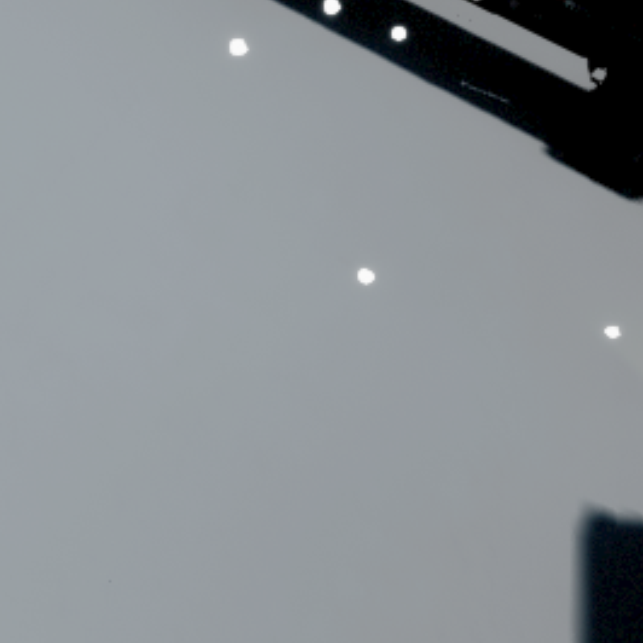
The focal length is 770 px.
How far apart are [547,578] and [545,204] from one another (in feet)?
14.4

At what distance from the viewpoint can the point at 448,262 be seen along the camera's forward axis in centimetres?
686

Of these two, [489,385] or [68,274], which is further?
[489,385]

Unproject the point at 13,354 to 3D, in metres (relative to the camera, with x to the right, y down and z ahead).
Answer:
(-1.92, 0.20, 4.59)

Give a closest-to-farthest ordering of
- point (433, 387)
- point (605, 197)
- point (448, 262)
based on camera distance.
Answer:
point (433, 387) < point (448, 262) < point (605, 197)

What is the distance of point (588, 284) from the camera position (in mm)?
7339

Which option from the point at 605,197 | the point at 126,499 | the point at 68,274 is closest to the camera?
the point at 126,499

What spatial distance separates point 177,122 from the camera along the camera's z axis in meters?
7.06

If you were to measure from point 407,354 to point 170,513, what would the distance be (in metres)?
2.31

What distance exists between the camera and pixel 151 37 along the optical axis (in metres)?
8.08

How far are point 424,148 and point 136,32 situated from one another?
332 cm

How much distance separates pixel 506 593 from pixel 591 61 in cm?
666

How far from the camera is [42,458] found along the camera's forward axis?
418 cm

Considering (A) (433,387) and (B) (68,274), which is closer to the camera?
(B) (68,274)

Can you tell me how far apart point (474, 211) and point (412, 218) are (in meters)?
0.79

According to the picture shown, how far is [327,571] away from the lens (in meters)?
4.34

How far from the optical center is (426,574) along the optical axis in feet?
14.9

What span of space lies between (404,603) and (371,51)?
7122mm

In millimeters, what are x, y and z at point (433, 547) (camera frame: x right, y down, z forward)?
(625, 1311, 4688)

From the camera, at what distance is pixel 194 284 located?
558cm

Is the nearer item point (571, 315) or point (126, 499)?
point (126, 499)

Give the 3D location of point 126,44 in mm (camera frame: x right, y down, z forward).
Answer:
(-2057, -2909, 7816)

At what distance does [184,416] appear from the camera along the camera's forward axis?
471 centimetres
